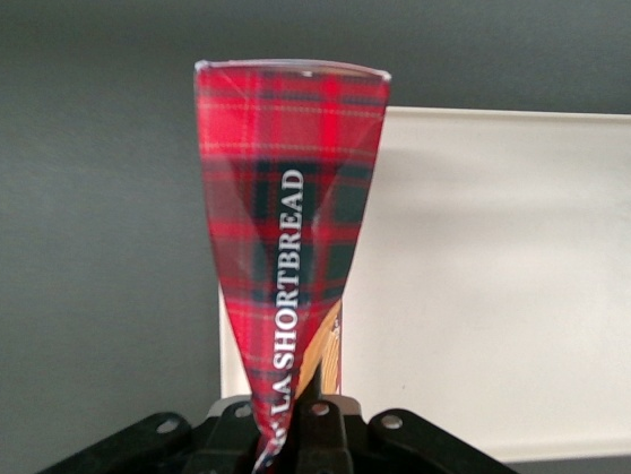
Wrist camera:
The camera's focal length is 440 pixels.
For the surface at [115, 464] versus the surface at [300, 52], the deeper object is the surface at [300, 52].
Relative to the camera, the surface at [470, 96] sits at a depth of 32 cm.
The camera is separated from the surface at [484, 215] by 33 cm.
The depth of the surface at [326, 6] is 30 cm.
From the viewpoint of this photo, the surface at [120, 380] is 32 cm away.
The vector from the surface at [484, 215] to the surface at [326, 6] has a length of 19 cm.
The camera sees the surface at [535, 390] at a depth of 35 cm.
